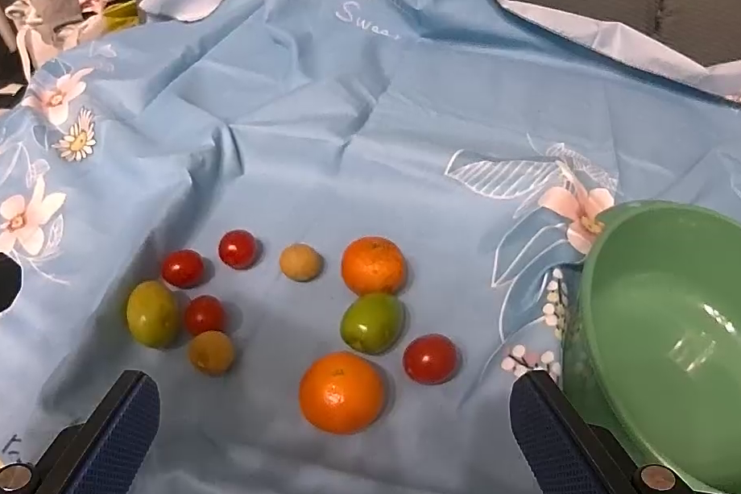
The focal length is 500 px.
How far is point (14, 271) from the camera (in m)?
0.128
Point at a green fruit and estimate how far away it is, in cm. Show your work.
Pixel: (373, 322)
Edge pixels: (343, 315), (403, 331)
Size in pixels = √((403 - 343)² + (331 - 315)²) = 62 px
Real size ≈ 3.7 cm
Distance = focal length · real size / size in pixels = 500 · 3.7 / 62 = 29.8 cm
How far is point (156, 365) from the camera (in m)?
0.296
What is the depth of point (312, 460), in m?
0.253
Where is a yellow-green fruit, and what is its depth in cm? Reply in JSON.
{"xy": [151, 314], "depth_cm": 29.2}
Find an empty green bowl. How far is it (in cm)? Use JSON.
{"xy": [711, 349], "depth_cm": 27.6}
